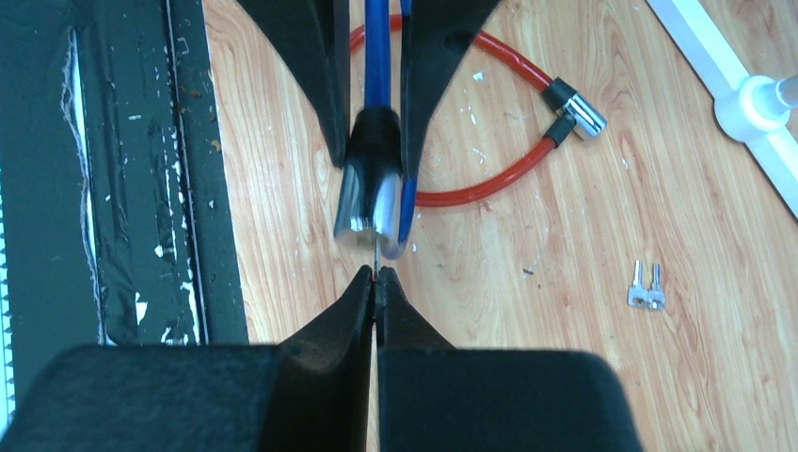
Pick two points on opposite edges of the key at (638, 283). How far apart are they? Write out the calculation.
Real size ≈ 4.1 cm
Opposite edges: (638, 260), (638, 306)
Size in pixels = 306 − 260 = 46 px
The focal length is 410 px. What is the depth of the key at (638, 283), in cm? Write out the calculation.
Distance from the camera = focal length × real size / size in pixels = 410 × 4.1 / 46 = 36.5 cm
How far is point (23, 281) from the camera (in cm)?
27.5
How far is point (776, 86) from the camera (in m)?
0.362
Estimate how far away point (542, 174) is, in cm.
35.9
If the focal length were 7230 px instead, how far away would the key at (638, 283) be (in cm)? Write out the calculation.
Distance from the camera = focal length × real size / size in pixels = 7230 × 4.1 / 46 = 644.4 cm
